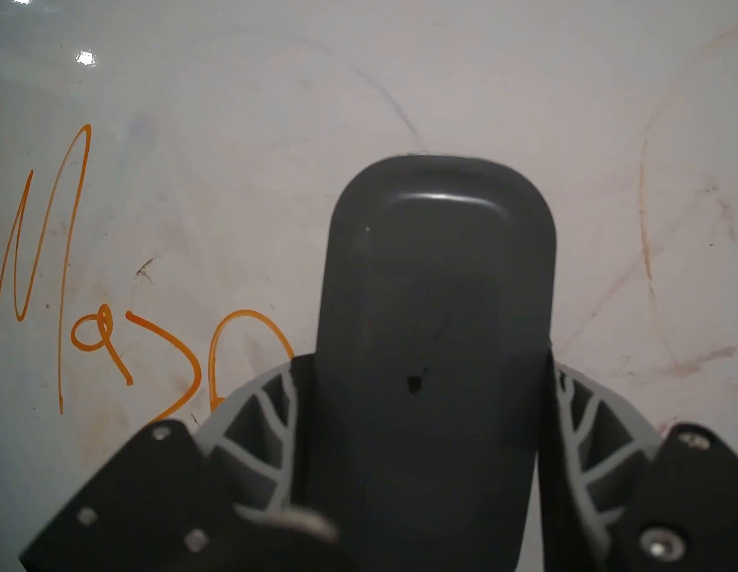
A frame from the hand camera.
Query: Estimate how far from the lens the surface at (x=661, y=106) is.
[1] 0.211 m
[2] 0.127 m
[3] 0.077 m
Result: [2] 0.127 m
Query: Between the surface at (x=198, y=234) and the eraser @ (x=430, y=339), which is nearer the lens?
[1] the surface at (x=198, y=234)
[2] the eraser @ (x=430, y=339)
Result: [2] the eraser @ (x=430, y=339)
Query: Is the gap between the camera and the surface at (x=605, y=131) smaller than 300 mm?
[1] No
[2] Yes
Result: [2] Yes
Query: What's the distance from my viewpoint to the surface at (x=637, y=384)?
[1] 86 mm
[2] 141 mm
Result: [2] 141 mm
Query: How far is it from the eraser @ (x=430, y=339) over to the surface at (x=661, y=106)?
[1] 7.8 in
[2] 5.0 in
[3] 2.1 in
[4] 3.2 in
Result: [2] 5.0 in
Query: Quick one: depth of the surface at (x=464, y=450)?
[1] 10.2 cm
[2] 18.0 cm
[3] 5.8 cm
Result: [1] 10.2 cm
